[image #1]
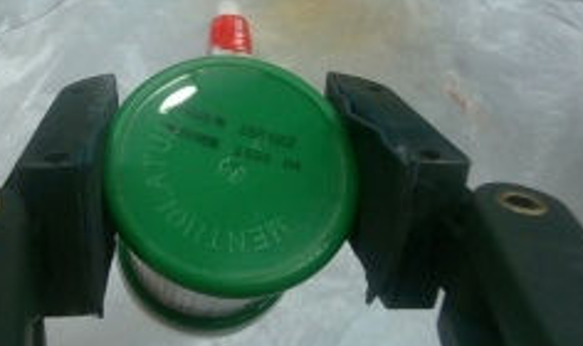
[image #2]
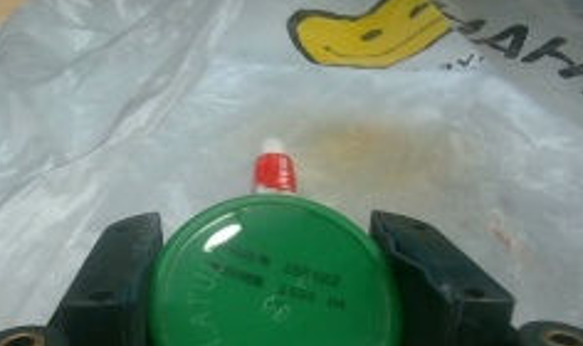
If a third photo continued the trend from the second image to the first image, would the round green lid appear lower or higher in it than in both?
higher
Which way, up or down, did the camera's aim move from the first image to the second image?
up
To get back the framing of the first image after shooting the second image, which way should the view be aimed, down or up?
down
